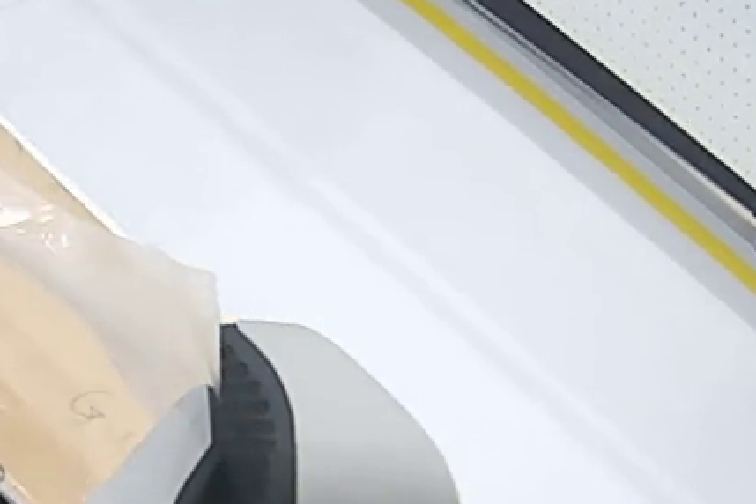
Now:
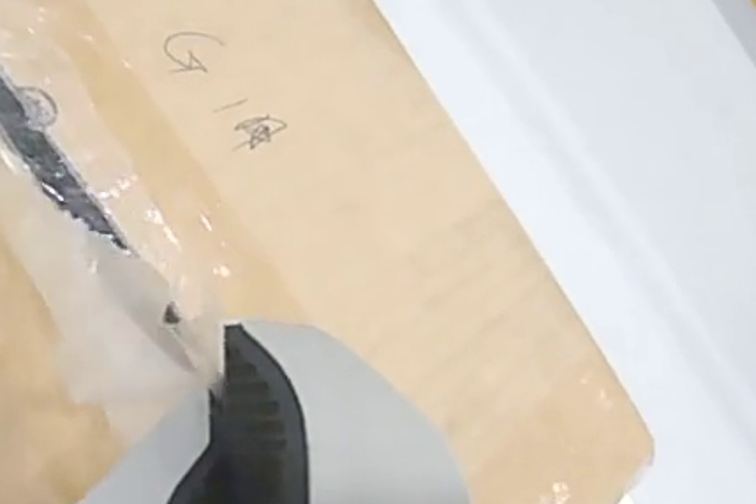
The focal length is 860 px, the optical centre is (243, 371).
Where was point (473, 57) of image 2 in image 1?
[372, 265]
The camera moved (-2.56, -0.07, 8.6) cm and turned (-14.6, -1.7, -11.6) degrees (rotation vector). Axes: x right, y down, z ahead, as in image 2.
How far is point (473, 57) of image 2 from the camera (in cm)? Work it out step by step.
Same point in image 1: (372, 265)
Lens distortion: too large to triangulate
Depth by eye ≈ 138.4 cm
